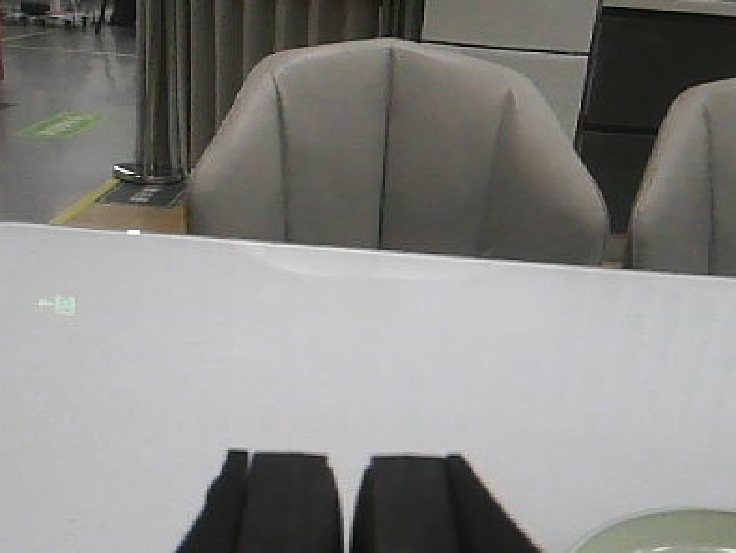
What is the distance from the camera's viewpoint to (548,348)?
26.85 inches

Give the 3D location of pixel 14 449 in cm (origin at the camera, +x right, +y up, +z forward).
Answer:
(-19.2, -9.4, 49.2)

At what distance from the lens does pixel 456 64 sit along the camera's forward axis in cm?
115.0

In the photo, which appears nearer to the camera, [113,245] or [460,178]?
[113,245]

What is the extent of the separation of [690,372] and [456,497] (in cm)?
60.2

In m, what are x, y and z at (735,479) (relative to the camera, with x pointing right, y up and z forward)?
(0.208, -0.115, 0.523)

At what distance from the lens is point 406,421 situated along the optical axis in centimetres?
55.5

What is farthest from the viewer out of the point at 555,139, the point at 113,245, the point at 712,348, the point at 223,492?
the point at 555,139

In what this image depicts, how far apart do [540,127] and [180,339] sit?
61.2 centimetres

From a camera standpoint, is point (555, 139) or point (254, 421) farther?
point (555, 139)

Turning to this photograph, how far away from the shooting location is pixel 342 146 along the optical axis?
1.13 meters

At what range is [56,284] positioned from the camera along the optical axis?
724mm

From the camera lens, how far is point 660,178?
1090 millimetres

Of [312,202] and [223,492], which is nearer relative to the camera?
[223,492]

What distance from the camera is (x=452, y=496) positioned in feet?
0.34

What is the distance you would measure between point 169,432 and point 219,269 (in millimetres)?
284

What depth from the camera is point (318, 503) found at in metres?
0.10

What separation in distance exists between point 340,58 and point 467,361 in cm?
59.5

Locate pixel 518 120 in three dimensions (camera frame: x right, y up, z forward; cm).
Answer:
(18.0, 18.7, 111.0)

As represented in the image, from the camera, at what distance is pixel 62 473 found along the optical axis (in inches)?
18.60

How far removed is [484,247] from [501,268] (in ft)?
0.87

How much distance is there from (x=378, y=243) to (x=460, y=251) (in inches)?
4.14

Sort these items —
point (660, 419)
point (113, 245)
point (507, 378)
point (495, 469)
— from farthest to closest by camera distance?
point (113, 245) → point (507, 378) → point (660, 419) → point (495, 469)
